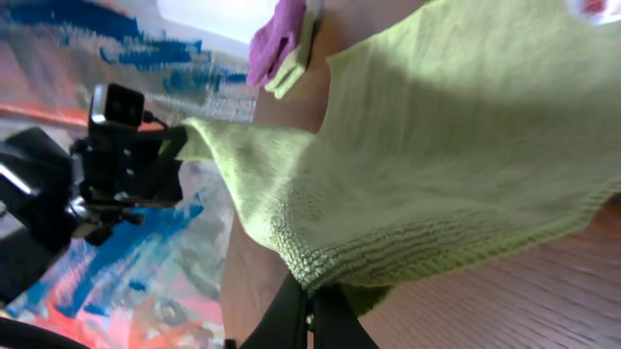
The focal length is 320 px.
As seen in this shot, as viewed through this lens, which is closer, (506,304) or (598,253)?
(598,253)

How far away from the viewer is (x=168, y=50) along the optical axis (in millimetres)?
1110

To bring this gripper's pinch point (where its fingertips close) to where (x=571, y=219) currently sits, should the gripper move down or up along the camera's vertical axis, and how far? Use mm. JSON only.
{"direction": "up", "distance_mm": 17}

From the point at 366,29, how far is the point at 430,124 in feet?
0.561

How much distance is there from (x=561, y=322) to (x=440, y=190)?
0.076 metres

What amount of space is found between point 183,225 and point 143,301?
12.62 inches

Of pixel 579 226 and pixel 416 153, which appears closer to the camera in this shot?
pixel 579 226

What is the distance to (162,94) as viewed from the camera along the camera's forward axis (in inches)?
44.08

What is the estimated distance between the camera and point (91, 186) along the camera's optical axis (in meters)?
0.285

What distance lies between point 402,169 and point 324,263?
141mm

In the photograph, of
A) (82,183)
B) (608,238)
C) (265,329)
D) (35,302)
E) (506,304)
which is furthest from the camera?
(35,302)

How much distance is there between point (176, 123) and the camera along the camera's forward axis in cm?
114.5

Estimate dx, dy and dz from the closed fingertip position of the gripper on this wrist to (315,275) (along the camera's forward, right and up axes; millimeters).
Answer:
(-14, 2, 9)

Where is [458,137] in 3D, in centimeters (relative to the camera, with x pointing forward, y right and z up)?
(17.9, 8.6, 2.1)

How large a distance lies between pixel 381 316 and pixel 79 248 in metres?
1.245

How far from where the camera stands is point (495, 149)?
15.6 cm

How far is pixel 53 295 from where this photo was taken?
1086mm

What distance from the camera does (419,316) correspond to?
18.3 cm

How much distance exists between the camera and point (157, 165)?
0.291m

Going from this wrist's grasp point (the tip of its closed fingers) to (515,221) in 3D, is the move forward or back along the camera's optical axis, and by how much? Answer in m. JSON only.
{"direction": "forward", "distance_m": 0.029}

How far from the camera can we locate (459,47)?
0.624ft

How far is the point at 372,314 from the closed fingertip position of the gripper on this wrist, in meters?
0.155

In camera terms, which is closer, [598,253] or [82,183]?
[598,253]

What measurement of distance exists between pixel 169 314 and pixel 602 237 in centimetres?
138.0

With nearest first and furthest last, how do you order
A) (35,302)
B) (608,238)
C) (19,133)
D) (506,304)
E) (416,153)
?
(608,238) < (506,304) < (416,153) < (19,133) < (35,302)

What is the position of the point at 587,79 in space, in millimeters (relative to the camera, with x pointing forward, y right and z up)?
(122, 110, 37)

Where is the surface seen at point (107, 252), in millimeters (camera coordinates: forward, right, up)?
(1130, -725, -288)
